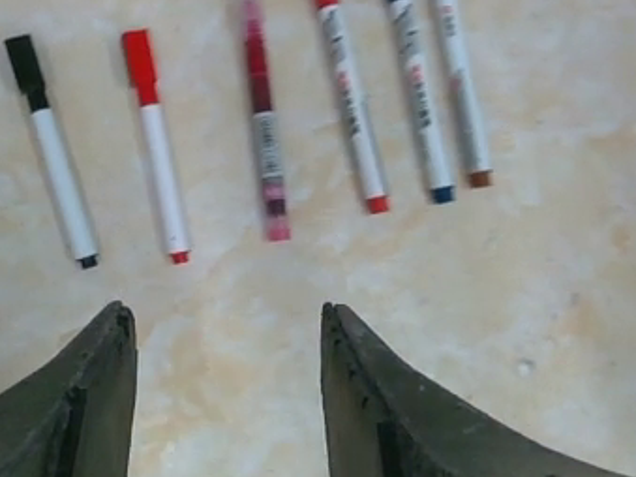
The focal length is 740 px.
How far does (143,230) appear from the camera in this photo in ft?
1.053

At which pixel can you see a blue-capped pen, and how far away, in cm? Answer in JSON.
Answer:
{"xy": [409, 61], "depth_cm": 35.6}

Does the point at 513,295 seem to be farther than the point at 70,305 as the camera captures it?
Yes

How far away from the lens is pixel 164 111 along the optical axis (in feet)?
1.074

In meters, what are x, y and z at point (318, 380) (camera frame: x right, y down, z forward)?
(-0.001, 0.065, 0.340)

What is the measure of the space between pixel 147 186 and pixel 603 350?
0.785 feet

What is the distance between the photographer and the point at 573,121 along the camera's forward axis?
0.389 m

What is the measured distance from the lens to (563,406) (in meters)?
0.375

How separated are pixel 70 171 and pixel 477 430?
261 millimetres

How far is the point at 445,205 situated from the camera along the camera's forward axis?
0.365 m

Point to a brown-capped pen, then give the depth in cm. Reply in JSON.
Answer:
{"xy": [453, 42], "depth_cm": 36.3}

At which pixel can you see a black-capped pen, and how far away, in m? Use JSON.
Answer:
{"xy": [51, 151], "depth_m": 0.306}

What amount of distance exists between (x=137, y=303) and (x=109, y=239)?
0.031 meters

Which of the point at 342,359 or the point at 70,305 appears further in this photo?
the point at 70,305

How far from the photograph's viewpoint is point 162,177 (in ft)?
1.046

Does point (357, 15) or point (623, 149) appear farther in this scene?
point (623, 149)

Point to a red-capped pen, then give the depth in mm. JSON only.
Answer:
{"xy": [156, 147], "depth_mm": 318}

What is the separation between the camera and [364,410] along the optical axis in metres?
0.104

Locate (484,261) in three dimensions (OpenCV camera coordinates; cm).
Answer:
(8.0, 1.1, 36.9)

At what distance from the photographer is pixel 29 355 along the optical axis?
0.992 ft

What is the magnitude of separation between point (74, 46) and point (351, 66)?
127 millimetres

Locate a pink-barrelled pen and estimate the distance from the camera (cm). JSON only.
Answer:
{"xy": [259, 117], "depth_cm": 33.2}
